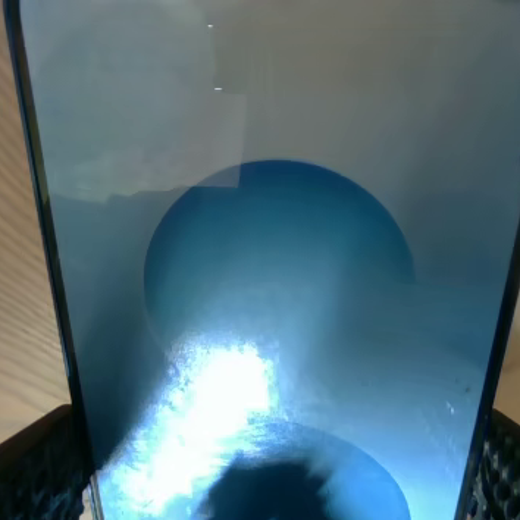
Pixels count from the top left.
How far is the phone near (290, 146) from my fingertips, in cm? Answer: 5.7
